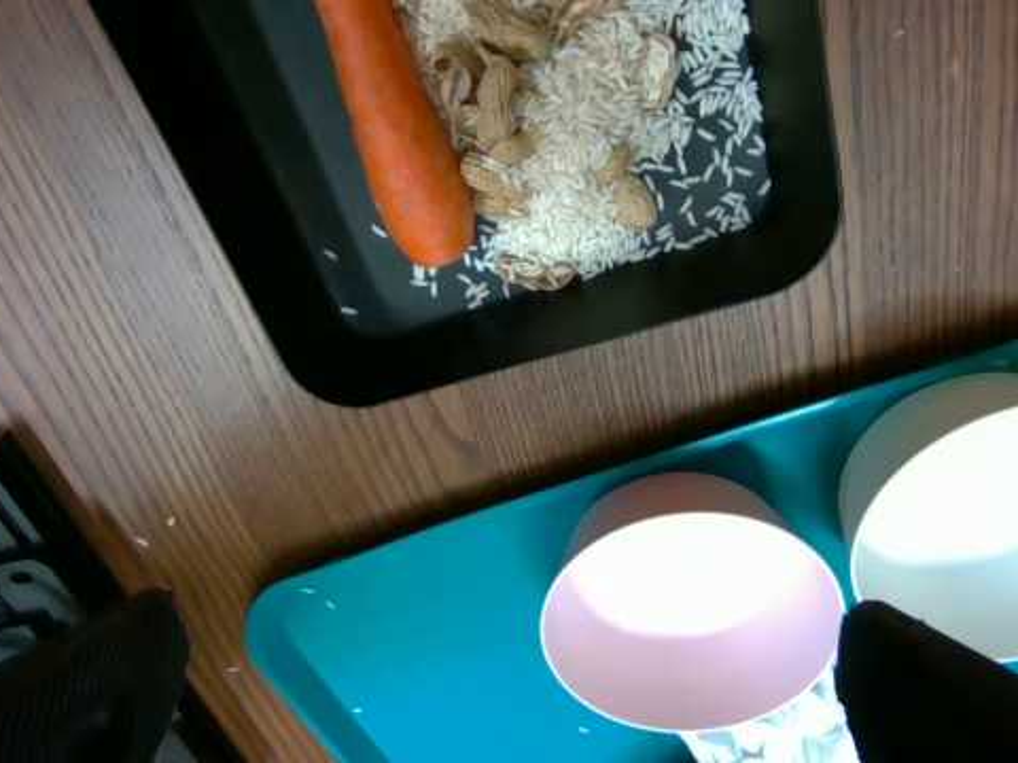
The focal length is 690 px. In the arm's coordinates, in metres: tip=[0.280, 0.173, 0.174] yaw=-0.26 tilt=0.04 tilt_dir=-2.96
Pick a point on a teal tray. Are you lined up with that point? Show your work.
Teal tray: pixel (391, 634)
Spot straight below the gripper: (528, 257)
Error right in the image ≈ -0.066 m
Error up in the image ≈ -0.201 m
Image right, in the arm's axes = (cos(yaw), sin(yaw)) = (cos(-0.26), sin(-0.26)) = (0.966, -0.257)
Image up, in the arm's axes = (-sin(yaw), cos(yaw)) = (0.257, 0.966)
Move = error right * image right + error up * image up = -0.066 * (0.966, -0.257) + (-0.201) * (0.257, 0.966) = (-0.115, -0.177) m
Target = tip + move = (0.280, 0.173) + (-0.115, -0.177) = (0.165, -0.004) m
Distance to move = sqrt((-0.115)^2 + (-0.177)^2) = 0.211 m
Lined up (within 0.02 m)? 0.211 >= 0.02, so no
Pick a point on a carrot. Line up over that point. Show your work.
Carrot: pixel (410, 160)
Spot straight below the gripper: (528, 257)
Error right in the image ≈ -0.038 m
Error up in the image ≈ 0.037 m
Image right, in the arm's axes = (cos(yaw), sin(yaw)) = (cos(-0.26), sin(-0.26)) = (0.966, -0.257)
Image up, in the arm's axes = (-sin(yaw), cos(yaw)) = (0.257, 0.966)
Move = error right * image right + error up * image up = -0.038 * (0.966, -0.257) + 0.037 * (0.257, 0.966) = (-0.027, 0.046) m
Target = tip + move = (0.280, 0.173) + (-0.027, 0.046) = (0.253, 0.219) m
Distance to move = sqrt((-0.027)^2 + 0.046^2) = 0.053 m
Already lined up (within 0.02 m)? 0.053 >= 0.02, so no
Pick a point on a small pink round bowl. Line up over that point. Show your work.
Small pink round bowl: pixel (692, 613)
Spot straight below the gripper: (528, 257)
Error right in the image ≈ 0.080 m
Error up in the image ≈ -0.170 m
Image right, in the arm's axes = (cos(yaw), sin(yaw)) = (cos(-0.26), sin(-0.26)) = (0.966, -0.257)
Image up, in the arm's axes = (-sin(yaw), cos(yaw)) = (0.257, 0.966)
Move = error right * image right + error up * image up = 0.080 * (0.966, -0.257) + (-0.170) * (0.257, 0.966) = (0.034, -0.185) m
Target = tip + move = (0.280, 0.173) + (0.034, -0.185) = (0.314, -0.012) m
Distance to move = sqrt(0.034^2 + (-0.185)^2) = 0.188 m
Already lined up (within 0.02 m)? 0.188 >= 0.02, so no
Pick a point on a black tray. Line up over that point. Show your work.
Black tray: pixel (244, 113)
Spot straight below the gripper: (528, 257)
Error right in the image ≈ -0.097 m
Error up in the image ≈ 0.048 m
Image right, in the arm's axes = (cos(yaw), sin(yaw)) = (cos(-0.26), sin(-0.26)) = (0.966, -0.257)
Image up, in the arm's axes = (-sin(yaw), cos(yaw)) = (0.257, 0.966)
Move = error right * image right + error up * image up = -0.097 * (0.966, -0.257) + 0.048 * (0.257, 0.966) = (-0.081, 0.071) m
Target = tip + move = (0.280, 0.173) + (-0.081, 0.071) = (0.199, 0.244) m
Distance to move = sqrt((-0.081)^2 + 0.071^2) = 0.108 m
Already lined up (within 0.02 m)? 0.108 >= 0.02, so no
